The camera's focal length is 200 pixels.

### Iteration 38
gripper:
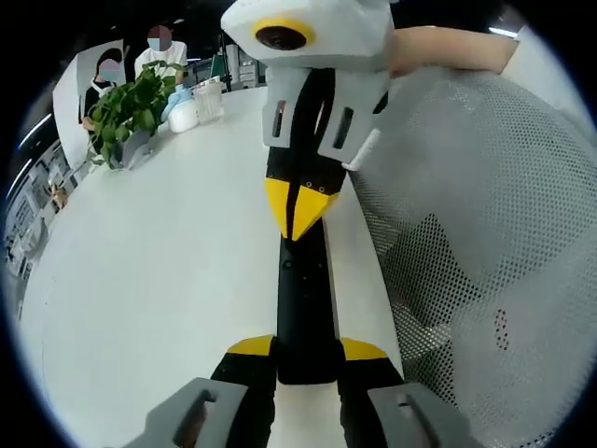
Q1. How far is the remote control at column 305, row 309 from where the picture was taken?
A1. 11.9 centimetres.


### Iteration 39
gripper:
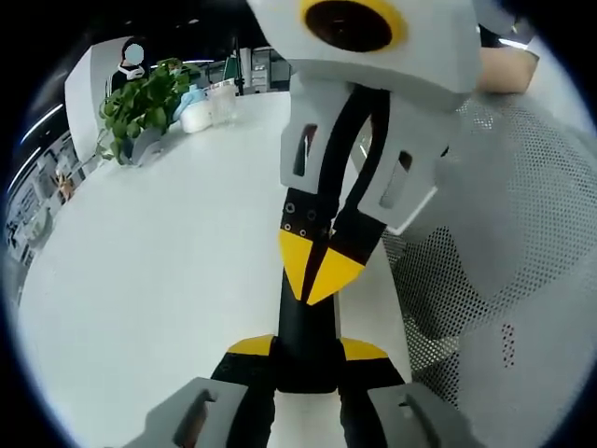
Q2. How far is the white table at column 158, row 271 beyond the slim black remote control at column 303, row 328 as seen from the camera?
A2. 4.8 centimetres.

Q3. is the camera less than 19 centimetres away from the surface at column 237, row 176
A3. No.


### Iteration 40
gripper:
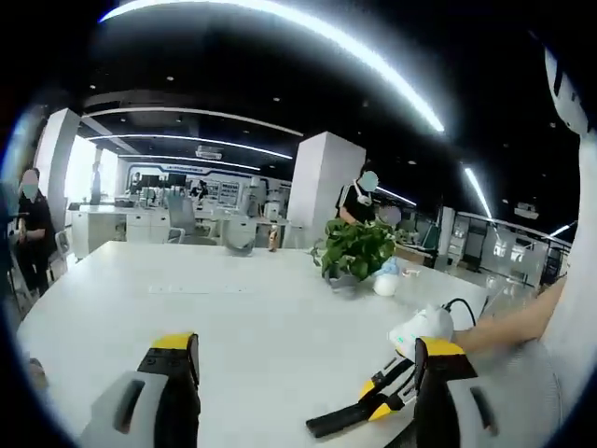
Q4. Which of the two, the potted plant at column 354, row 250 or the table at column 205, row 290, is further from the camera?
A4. The potted plant.

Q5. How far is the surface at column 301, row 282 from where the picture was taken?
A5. 76.8 centimetres.

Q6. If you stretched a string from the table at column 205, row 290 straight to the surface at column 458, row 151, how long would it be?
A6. 382.2 centimetres.

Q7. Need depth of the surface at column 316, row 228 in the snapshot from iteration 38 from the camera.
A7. 17.1 centimetres.

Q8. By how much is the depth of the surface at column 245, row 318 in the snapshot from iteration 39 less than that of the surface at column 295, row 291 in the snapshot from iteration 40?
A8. 55.1 centimetres.

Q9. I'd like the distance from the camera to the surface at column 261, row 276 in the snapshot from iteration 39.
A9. 15.7 centimetres.

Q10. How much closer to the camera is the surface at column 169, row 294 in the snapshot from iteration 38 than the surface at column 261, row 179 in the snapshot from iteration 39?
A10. 11.3 centimetres.

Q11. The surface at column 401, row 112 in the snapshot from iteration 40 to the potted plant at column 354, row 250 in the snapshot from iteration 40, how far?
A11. 250.9 centimetres.

